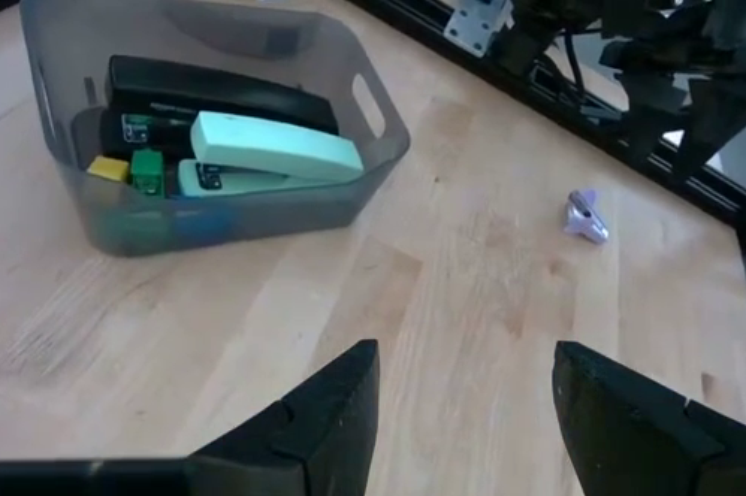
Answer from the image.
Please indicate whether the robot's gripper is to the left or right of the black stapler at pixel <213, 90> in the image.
right

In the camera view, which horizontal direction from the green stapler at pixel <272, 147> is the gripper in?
right

